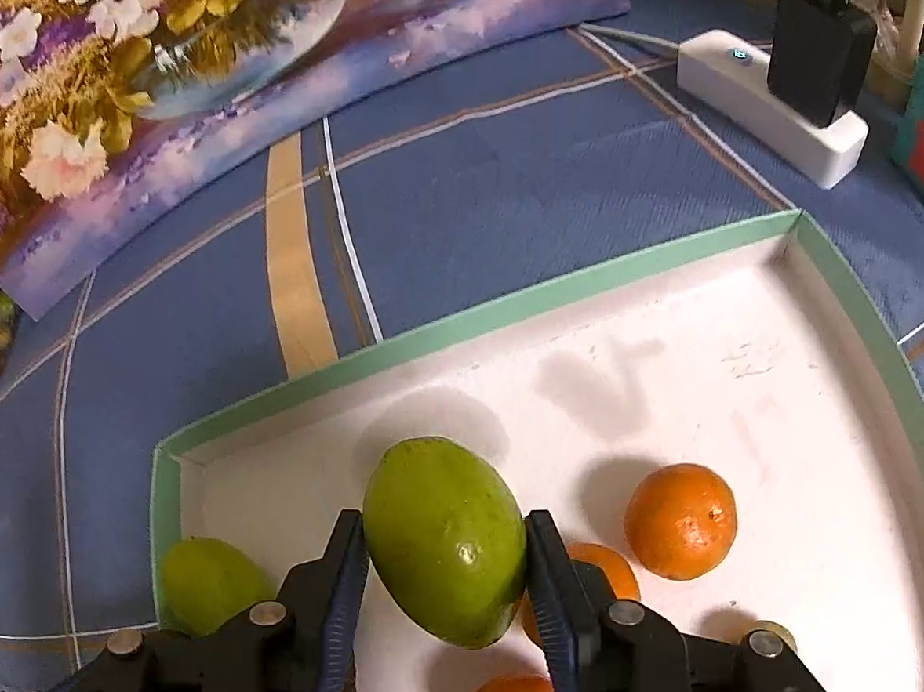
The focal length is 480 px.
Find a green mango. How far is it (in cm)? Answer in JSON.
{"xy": [443, 540], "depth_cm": 9.6}
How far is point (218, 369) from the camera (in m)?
0.22
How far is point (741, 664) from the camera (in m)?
0.06
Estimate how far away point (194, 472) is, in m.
0.20
